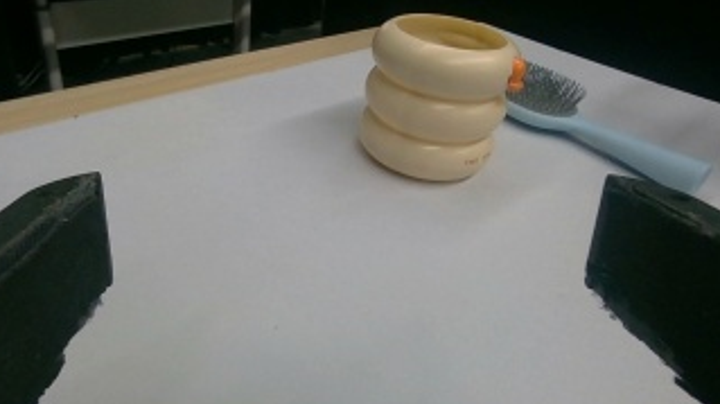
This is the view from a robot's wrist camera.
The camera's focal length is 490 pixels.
The cream ribbed cup is roughly 0.098 m across.
Between the cream ribbed cup and the brush, the one that comes first in depth is the cream ribbed cup.
